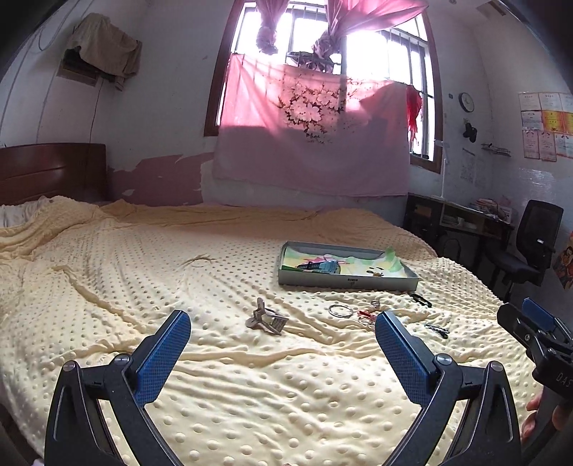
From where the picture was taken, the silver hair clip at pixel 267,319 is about 32.1 cm away.
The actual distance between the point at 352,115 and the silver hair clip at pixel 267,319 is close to 141.0 cm.
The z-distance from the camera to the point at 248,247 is 65.7 cm.
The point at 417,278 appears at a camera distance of 44.9 cm.
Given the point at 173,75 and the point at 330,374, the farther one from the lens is the point at 173,75.
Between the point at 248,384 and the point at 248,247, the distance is 47.8 cm.
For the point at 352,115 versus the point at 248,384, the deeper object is the point at 352,115.
